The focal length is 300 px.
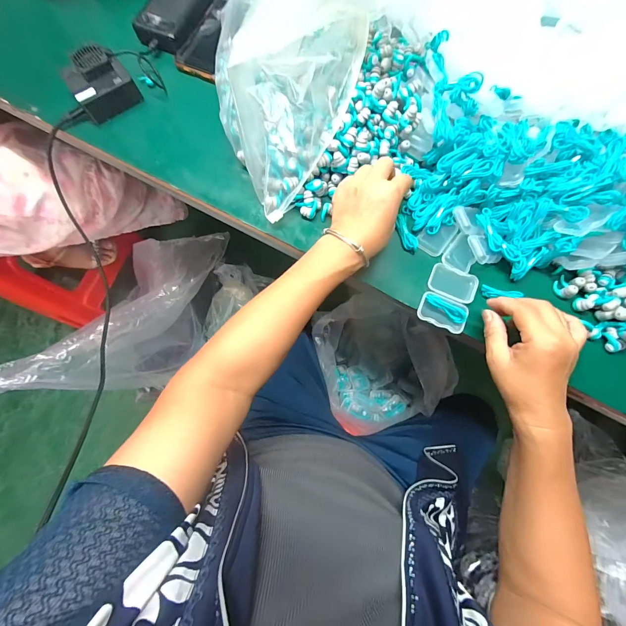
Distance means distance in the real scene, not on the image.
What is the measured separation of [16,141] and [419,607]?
2.931ft

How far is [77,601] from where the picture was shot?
14.3 centimetres

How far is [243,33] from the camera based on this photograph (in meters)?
0.292

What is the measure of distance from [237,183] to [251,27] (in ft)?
0.508

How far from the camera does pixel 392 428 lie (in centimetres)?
55.0

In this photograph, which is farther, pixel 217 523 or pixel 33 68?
pixel 33 68

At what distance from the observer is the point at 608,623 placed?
668 millimetres

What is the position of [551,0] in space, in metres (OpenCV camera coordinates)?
(0.376, -0.493, 0.476)

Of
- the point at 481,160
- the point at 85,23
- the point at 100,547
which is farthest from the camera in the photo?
the point at 85,23

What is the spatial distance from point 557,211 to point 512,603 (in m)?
0.397

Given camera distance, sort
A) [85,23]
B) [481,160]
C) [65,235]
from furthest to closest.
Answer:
[65,235]
[85,23]
[481,160]

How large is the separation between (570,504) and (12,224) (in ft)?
3.162

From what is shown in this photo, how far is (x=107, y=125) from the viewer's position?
0.423 metres

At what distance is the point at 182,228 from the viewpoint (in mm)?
1106

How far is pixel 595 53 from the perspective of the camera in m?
0.425

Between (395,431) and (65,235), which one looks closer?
(395,431)

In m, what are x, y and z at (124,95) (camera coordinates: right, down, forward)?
(-0.257, -0.297, 0.412)

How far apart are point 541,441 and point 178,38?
672 mm

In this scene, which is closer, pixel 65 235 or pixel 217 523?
pixel 217 523

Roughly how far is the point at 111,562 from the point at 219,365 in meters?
0.148

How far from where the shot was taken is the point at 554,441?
274 mm

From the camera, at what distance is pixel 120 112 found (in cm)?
42.9

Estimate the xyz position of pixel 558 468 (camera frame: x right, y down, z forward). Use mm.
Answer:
(224, 141, 275)
